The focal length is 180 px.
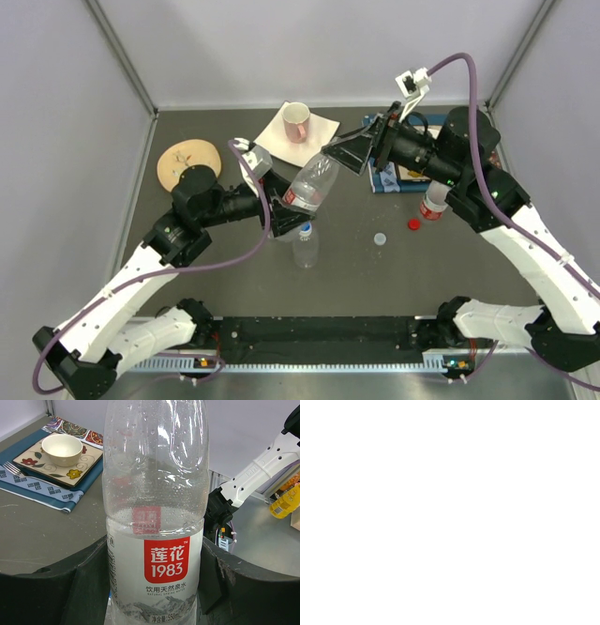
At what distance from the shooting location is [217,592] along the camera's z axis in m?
0.086

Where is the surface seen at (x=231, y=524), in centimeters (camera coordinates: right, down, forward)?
(27.7, 4.0, 63.6)

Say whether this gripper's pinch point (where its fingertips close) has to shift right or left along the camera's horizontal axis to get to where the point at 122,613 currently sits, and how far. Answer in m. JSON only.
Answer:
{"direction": "left", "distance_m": 0.019}

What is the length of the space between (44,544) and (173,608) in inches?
17.56

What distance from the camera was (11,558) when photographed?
0.412m

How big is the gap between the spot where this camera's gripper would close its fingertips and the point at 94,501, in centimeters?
45.2

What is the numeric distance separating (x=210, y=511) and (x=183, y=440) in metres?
0.447

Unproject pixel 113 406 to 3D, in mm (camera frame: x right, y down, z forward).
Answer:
(-19, -53, 91)

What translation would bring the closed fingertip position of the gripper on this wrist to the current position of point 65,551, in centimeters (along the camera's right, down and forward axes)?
(-21.7, 7.7, 30.3)

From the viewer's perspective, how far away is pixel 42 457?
599 millimetres

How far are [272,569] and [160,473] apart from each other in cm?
64.0

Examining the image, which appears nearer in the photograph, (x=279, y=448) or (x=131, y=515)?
(x=131, y=515)

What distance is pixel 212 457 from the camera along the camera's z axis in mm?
765

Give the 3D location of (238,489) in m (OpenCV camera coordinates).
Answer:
(0.216, -0.058, 0.461)

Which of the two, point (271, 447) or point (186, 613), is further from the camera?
point (271, 447)

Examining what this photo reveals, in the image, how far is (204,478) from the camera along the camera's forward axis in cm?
10.0

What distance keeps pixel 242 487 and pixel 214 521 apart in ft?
0.403

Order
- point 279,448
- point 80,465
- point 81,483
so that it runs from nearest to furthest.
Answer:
point 279,448, point 81,483, point 80,465

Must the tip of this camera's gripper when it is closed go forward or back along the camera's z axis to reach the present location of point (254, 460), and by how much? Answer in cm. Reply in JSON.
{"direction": "forward", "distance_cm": 29.2}

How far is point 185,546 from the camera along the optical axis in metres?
0.095

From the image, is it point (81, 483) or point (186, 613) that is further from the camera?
point (81, 483)

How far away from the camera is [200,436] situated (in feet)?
0.311

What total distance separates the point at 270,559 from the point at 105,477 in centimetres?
66.3

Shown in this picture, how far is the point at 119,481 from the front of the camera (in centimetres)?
9.4

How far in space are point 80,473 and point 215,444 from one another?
522 millimetres

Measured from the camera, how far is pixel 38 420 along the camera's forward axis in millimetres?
737

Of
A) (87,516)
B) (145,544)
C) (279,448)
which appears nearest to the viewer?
(145,544)
